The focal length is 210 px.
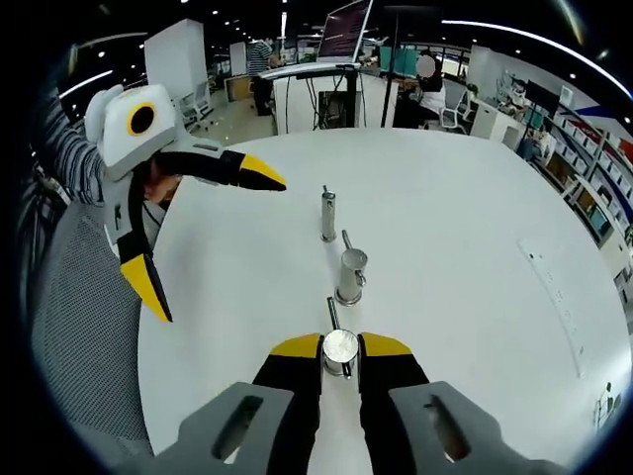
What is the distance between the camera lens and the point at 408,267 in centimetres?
22.5

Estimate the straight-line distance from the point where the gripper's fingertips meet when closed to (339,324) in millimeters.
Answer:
60

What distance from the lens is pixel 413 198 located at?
1.003ft

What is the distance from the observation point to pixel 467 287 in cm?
20.6

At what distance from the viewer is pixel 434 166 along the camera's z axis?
38.1 centimetres

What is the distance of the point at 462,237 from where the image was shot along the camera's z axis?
0.841 ft

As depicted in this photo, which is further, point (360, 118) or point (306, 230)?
point (360, 118)

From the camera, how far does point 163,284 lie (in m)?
0.20

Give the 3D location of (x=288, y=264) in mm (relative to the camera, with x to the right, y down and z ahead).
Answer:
(-45, 25, 226)

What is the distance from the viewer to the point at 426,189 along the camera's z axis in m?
0.33

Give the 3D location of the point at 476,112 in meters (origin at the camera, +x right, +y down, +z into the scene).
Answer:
(2.265, -2.008, 2.167)

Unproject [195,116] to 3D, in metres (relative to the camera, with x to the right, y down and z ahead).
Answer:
(-2.091, -1.963, 2.324)

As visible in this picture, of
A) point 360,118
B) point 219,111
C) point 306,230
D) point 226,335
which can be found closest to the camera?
point 226,335

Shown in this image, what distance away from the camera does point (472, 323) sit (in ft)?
0.58

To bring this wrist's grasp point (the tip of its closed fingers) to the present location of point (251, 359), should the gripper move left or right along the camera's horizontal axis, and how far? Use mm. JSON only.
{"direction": "left", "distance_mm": 74}

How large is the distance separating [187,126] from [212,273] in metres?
3.59

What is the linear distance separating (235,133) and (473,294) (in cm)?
296.8

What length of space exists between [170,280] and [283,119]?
76.43 inches

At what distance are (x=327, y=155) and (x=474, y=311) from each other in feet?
1.17

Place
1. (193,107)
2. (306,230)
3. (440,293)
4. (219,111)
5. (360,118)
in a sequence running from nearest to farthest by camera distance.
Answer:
(440,293)
(306,230)
(360,118)
(193,107)
(219,111)

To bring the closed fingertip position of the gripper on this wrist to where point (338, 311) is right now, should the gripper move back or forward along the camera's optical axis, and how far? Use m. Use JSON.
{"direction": "forward", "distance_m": 0.067}

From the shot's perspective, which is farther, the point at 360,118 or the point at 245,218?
the point at 360,118

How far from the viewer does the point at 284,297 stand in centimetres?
20.1

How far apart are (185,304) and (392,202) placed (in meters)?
0.30

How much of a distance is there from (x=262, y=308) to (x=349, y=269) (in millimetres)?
101

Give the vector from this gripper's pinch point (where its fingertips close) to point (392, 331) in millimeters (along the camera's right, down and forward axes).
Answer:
(55, 22, 54)

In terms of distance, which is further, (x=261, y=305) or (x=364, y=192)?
(x=364, y=192)
